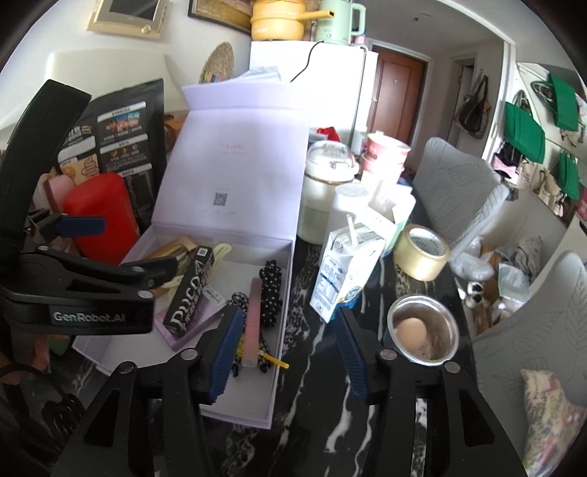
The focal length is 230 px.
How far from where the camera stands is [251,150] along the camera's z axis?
31.3 cm

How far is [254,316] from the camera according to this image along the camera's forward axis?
0.23 meters

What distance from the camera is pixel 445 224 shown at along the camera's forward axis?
1.546ft

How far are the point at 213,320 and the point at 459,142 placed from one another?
2.55 m

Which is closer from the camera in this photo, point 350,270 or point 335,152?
point 350,270

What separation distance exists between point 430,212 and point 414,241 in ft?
0.94

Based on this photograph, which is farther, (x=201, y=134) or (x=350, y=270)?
(x=201, y=134)

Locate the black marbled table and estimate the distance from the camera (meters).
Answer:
(316, 370), 0.226 meters

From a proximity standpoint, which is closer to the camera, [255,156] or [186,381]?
[186,381]

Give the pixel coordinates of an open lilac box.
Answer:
(284, 282)

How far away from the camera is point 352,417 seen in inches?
7.24

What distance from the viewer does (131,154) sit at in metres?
0.26

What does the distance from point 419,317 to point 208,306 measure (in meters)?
0.26

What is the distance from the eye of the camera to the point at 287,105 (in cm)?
31.7

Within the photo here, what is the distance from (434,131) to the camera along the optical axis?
224.9 cm

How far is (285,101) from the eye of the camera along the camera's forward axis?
1.013 ft

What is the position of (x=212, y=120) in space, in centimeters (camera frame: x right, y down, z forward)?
(-13.0, -22.2, 32.4)

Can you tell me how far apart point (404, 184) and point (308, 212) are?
0.44 metres

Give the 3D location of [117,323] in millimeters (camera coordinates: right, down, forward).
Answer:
(-86, 37, 85)
